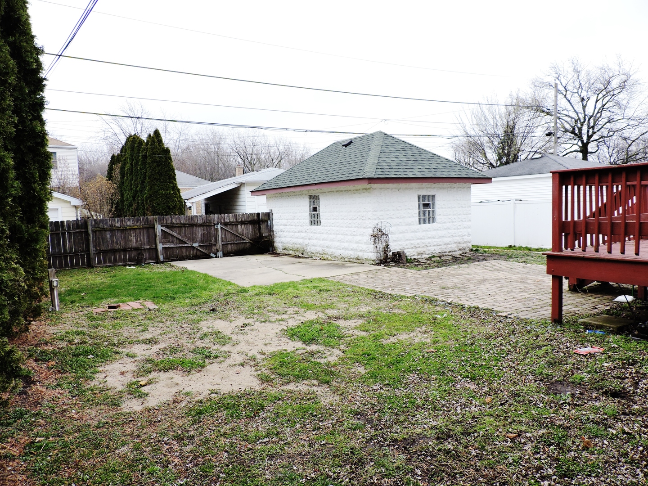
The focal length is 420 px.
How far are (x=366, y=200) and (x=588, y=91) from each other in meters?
30.5

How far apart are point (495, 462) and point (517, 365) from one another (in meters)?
1.81

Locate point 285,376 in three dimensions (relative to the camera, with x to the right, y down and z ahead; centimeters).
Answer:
(-39, 135, 429)

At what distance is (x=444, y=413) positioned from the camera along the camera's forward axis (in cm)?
340

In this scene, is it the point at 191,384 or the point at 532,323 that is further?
the point at 532,323

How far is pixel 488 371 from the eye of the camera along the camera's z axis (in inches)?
166

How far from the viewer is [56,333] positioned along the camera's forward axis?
19.4ft

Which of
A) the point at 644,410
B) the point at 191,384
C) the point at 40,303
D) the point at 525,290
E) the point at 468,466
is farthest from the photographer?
the point at 525,290

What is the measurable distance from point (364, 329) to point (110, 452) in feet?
11.6

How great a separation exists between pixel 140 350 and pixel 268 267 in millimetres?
7748

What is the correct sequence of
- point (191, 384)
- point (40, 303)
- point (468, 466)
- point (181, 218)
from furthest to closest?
point (181, 218) > point (40, 303) > point (191, 384) > point (468, 466)

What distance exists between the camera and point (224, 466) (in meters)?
2.79

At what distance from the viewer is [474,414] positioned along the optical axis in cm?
336

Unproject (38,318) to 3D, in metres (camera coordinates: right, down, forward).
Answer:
(-4.41, 1.17, 6.54)

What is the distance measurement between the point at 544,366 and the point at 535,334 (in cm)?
112

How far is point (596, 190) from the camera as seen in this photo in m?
5.12

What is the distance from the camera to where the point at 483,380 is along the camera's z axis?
157 inches

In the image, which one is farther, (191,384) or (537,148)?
(537,148)

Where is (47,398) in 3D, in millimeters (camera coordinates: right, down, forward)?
(-2488, 1401, 3811)

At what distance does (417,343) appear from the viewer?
5137 mm

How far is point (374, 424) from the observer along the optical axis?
3273mm

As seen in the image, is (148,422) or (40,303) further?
(40,303)

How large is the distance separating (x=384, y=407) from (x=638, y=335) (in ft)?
11.5
